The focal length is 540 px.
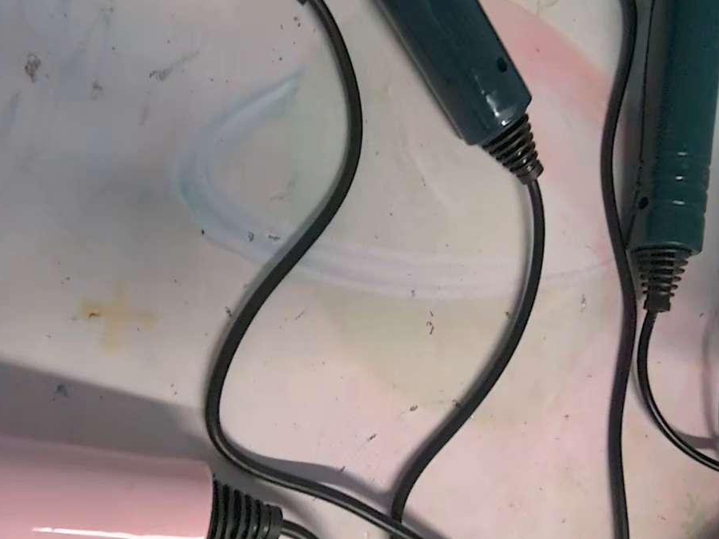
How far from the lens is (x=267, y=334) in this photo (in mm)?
204

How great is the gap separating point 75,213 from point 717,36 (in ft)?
1.006

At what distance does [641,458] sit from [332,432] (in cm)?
16.9

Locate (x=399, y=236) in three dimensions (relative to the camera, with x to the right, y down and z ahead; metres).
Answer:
(0.017, -0.012, 0.234)

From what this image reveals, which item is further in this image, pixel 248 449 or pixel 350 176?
pixel 350 176

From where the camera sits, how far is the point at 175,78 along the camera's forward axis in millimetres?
206

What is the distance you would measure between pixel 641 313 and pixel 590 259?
41 mm

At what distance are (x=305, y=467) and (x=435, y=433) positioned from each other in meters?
0.058

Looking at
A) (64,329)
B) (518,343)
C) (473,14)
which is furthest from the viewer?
(518,343)

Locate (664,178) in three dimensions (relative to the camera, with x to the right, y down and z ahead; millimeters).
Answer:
(149, -40, 270)

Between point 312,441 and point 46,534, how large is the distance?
93mm

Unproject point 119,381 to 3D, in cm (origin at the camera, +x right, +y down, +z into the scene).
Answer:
(-8.3, 3.7, 18.1)

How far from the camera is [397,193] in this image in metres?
0.237

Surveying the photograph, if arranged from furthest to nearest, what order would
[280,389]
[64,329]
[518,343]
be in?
[518,343] > [280,389] > [64,329]

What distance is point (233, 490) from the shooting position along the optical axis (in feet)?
0.579

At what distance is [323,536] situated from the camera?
20.0 centimetres

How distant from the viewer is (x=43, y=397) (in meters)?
0.172

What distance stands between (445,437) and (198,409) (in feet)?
0.337

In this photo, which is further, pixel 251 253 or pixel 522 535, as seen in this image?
pixel 522 535

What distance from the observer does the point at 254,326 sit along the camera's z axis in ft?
0.667

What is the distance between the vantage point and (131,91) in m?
0.199

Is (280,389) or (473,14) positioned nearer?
(280,389)

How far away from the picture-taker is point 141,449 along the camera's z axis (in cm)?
18.0
